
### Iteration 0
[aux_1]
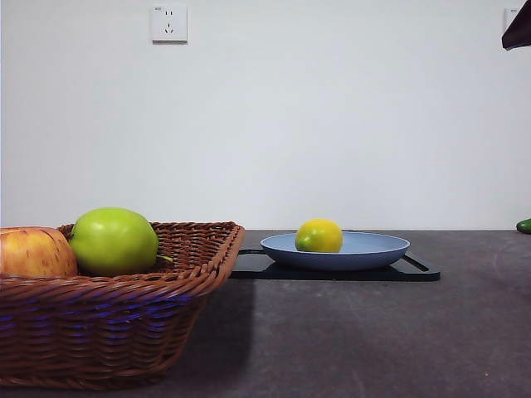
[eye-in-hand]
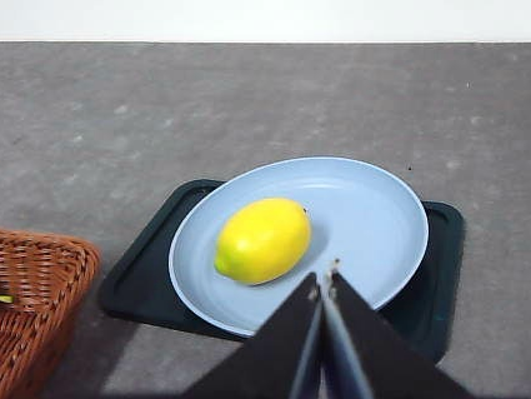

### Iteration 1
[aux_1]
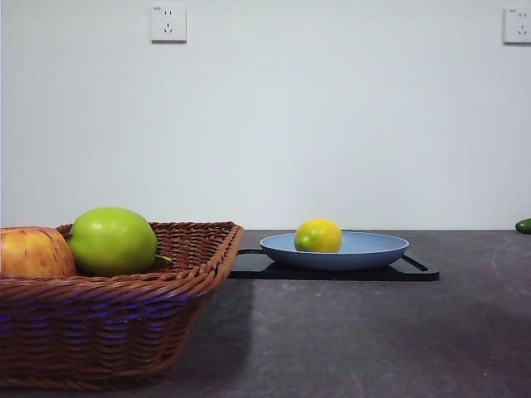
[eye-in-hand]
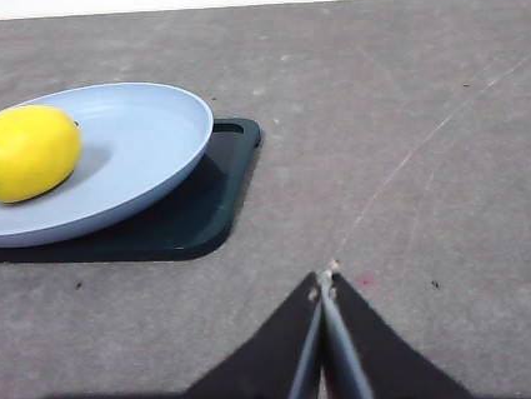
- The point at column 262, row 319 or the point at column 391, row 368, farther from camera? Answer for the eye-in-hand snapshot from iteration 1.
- The point at column 262, row 319
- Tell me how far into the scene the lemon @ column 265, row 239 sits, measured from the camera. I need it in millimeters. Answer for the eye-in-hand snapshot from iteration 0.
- 400 millimeters
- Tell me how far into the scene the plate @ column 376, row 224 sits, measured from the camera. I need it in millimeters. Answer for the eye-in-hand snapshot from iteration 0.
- 451 millimeters
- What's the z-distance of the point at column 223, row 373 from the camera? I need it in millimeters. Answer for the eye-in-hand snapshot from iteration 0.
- 87 millimeters
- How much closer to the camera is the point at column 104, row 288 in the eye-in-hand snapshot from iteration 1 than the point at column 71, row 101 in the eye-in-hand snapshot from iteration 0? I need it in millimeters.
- 437 millimeters
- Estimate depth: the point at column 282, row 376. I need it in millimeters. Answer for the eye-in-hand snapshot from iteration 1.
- 85 millimeters
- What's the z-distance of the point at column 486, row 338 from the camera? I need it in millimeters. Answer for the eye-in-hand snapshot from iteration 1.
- 261 millimeters
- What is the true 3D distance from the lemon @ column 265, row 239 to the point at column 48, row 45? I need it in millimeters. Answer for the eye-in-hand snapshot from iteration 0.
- 703 millimeters
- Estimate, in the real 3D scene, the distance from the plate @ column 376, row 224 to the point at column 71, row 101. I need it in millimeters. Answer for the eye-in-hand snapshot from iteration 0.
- 486 millimeters
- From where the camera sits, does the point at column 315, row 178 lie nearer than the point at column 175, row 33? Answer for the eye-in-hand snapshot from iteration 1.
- Yes
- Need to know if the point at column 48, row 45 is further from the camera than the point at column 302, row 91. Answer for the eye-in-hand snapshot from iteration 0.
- Yes
